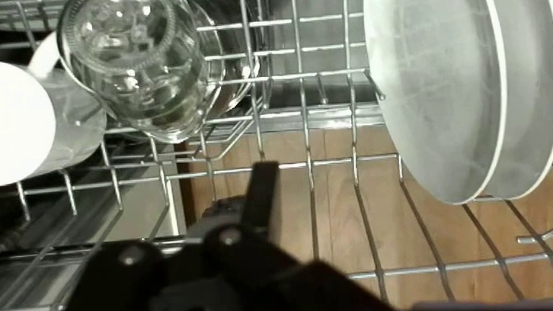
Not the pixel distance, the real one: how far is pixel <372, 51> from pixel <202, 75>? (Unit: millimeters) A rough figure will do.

My estimate is 155 millimetres.

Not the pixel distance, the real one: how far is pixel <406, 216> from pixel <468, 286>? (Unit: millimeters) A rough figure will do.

My estimate is 234 millimetres.

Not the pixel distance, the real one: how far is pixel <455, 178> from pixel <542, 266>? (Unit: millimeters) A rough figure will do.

My estimate is 998 millimetres.

